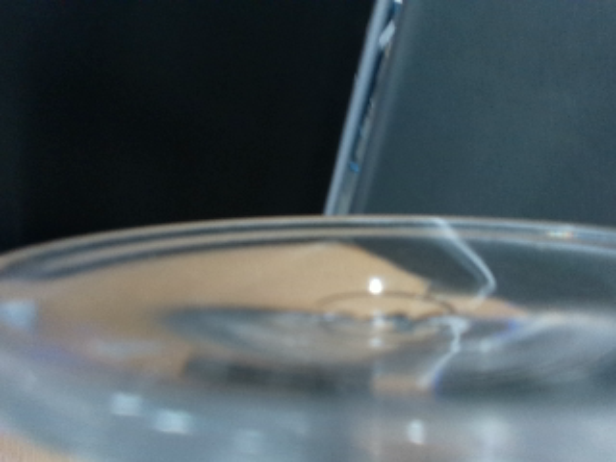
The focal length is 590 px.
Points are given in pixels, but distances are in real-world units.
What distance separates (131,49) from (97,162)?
12.2 cm

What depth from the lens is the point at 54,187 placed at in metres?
0.604

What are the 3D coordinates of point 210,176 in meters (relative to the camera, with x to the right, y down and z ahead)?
(-0.120, -0.060, 0.659)

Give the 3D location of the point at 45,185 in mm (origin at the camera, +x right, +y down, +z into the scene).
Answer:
(-276, -45, 600)

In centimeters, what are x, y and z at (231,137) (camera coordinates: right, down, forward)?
(-9.4, -10.1, 64.5)

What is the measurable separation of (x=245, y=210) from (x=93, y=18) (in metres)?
0.261

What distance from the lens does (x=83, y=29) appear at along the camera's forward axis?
1.780 ft

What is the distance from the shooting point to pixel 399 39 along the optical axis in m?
0.638

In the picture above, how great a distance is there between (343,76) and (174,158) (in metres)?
0.208

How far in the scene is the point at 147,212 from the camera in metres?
0.653

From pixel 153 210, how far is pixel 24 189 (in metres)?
0.128

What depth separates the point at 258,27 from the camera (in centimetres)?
59.7

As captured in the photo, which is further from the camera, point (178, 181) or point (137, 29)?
point (178, 181)

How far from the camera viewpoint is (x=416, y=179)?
67.4 cm

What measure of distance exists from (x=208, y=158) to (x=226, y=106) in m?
0.061

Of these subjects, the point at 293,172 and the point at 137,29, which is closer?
the point at 137,29

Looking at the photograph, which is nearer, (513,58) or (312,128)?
(513,58)

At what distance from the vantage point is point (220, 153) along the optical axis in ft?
2.131

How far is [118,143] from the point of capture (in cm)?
60.6

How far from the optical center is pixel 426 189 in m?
0.669

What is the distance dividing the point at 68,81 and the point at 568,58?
46.8 centimetres
